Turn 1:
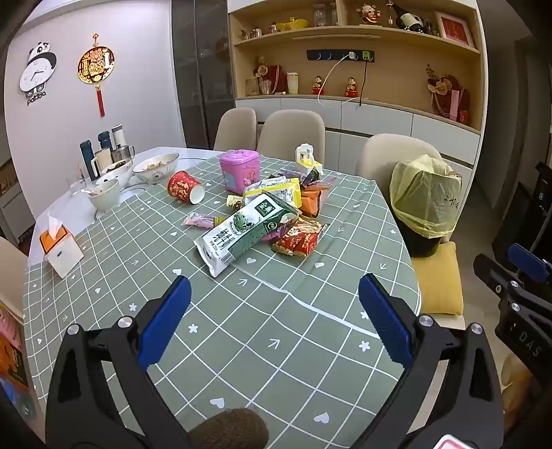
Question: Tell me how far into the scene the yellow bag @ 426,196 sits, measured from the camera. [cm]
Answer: 46.3 cm

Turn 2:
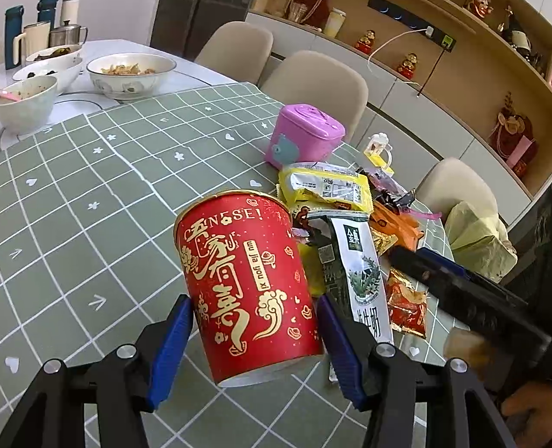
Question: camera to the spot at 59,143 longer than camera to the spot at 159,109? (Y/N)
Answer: N

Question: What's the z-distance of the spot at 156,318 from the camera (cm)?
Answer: 18.5 cm

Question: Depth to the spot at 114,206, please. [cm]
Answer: 23.7 cm

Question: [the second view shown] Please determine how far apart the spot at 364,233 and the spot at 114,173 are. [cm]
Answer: 28.7 cm

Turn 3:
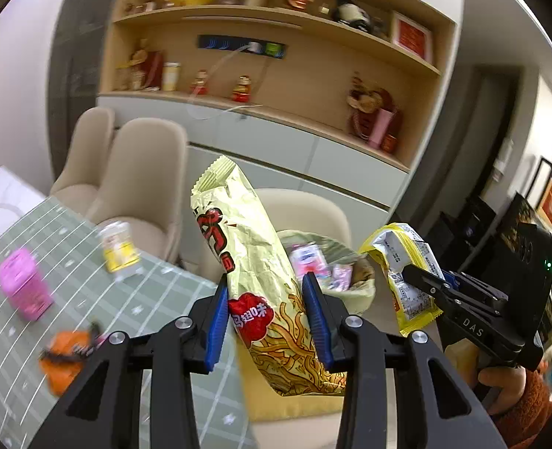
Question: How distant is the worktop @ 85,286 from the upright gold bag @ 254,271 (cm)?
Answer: 37.1 cm

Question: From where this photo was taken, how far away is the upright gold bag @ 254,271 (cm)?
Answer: 10.8 cm

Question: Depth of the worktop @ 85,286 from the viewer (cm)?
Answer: 27.7 cm

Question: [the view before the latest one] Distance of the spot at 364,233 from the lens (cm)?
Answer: 25.8 cm

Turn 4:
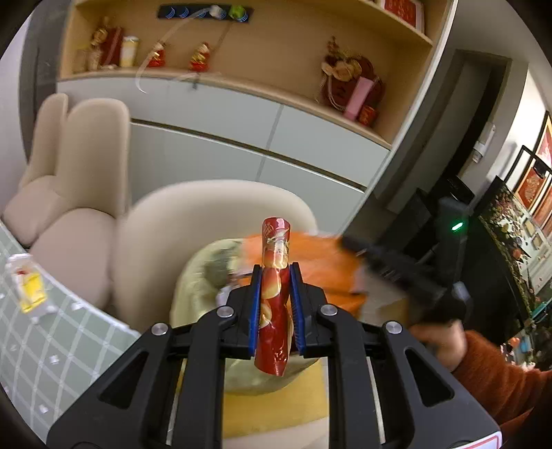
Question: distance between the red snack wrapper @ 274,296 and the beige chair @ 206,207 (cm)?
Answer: 22.5 cm

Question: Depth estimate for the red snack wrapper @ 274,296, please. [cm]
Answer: 9.6 cm

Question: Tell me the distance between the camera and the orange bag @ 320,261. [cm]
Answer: 23.4 cm

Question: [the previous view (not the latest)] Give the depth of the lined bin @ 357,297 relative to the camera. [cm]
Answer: 35.8 cm

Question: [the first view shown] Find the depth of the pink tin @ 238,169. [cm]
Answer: 46.8 cm

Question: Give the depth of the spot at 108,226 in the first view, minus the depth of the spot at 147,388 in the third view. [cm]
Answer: 23.2 cm

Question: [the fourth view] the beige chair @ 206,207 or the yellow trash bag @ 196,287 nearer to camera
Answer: the yellow trash bag

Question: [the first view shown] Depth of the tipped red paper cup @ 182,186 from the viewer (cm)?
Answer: 46.7 cm

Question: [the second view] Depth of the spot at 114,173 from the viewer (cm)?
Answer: 26.6 cm

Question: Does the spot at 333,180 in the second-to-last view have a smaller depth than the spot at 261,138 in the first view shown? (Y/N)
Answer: Y

